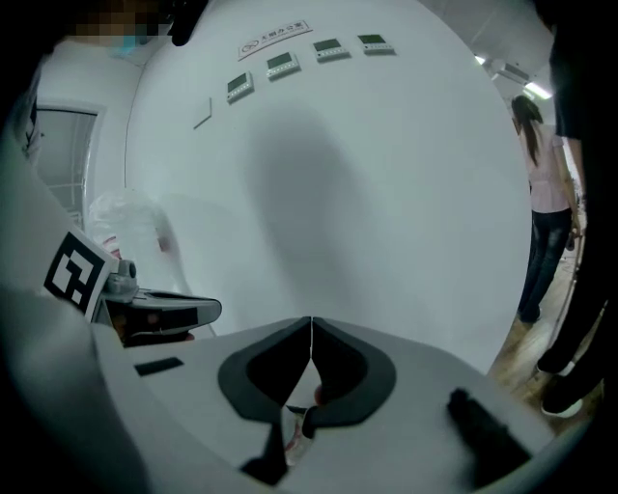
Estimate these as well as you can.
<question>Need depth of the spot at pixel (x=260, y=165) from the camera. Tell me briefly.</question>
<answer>Seen from the camera, the spot at pixel (x=260, y=165) lies at a depth of 30.8 centimetres.</answer>
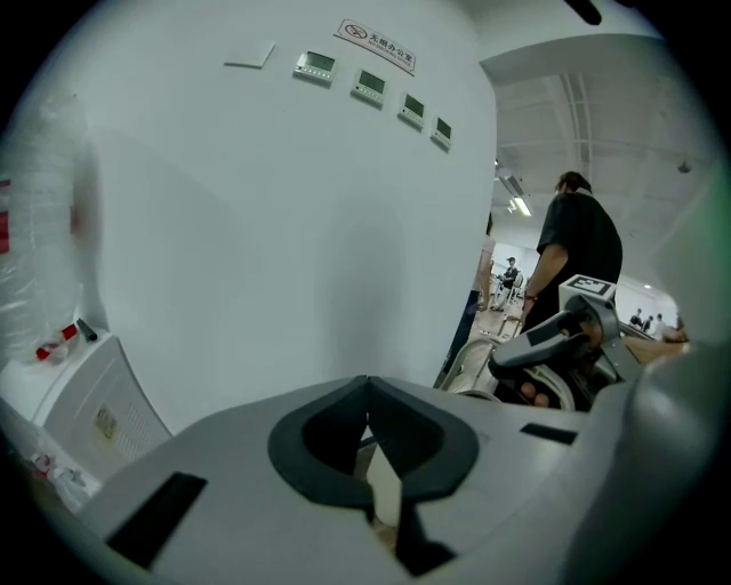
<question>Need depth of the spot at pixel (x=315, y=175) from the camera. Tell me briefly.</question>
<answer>Seen from the camera, the spot at pixel (x=315, y=175) lies at a depth of 15.9 centimetres.</answer>
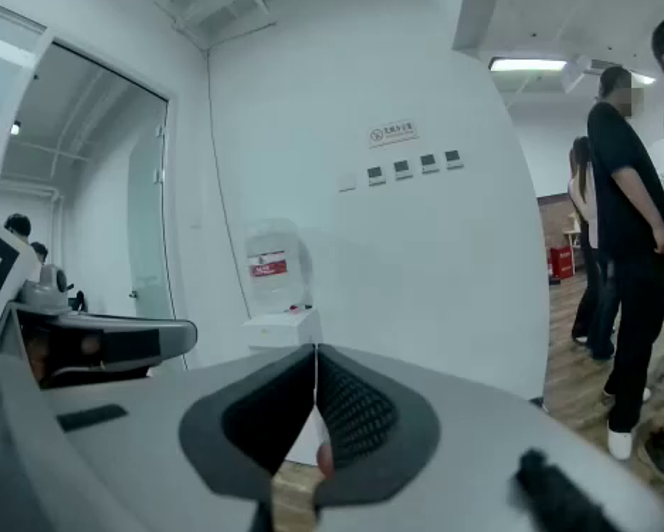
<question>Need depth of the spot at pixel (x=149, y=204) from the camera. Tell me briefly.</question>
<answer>Seen from the camera, the spot at pixel (x=149, y=204) lies at a depth of 110.5 centimetres.</answer>
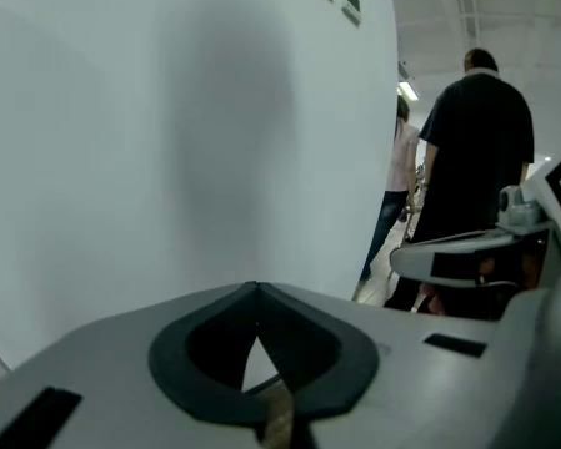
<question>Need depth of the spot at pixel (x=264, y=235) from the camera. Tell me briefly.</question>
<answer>Seen from the camera, the spot at pixel (x=264, y=235) lies at a depth of 37.7 centimetres.</answer>
